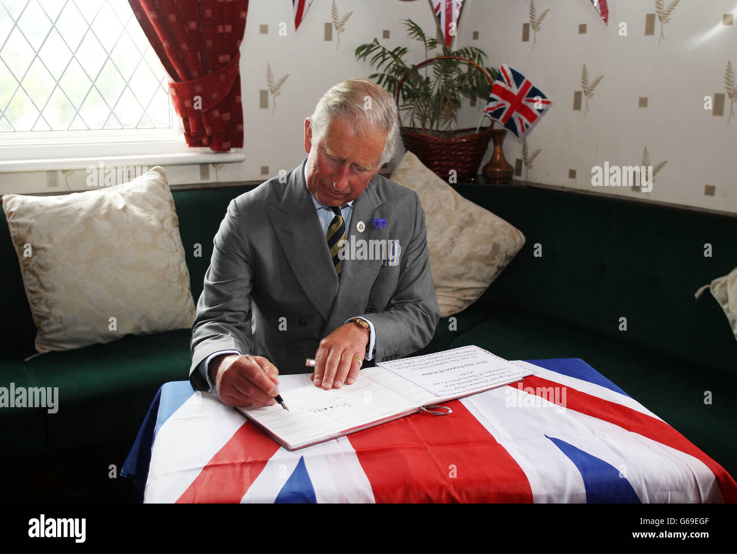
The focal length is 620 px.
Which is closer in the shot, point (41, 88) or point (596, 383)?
point (596, 383)

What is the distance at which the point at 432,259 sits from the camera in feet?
8.57

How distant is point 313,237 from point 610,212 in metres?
1.36

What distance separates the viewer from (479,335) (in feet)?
7.79

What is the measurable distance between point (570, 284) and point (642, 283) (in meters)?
0.31

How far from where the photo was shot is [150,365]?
2000 millimetres

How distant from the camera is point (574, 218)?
97.9 inches

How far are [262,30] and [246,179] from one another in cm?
69

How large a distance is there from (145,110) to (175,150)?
0.22 m

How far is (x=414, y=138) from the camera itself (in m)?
3.00

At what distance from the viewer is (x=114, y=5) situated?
263cm

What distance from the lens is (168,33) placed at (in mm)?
2576

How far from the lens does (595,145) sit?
2.67 metres

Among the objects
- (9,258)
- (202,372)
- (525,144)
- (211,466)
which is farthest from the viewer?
(525,144)

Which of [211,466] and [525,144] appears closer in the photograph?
[211,466]

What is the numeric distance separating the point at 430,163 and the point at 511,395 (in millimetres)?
2000

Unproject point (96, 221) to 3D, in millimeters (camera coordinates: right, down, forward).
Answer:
(-955, -195, 2166)

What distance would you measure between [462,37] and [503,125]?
680 mm

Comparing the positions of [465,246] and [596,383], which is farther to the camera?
[465,246]

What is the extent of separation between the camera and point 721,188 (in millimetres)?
2205

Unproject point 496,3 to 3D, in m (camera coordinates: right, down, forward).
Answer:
(0.65, -1.38, 3.12)

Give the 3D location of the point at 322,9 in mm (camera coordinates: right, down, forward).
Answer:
(-223, -1292, 2984)

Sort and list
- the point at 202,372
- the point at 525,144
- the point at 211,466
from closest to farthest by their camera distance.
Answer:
the point at 211,466, the point at 202,372, the point at 525,144
